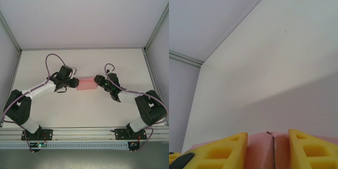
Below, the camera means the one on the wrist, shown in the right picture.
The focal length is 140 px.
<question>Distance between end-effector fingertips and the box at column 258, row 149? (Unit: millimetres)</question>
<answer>14 millimetres</answer>
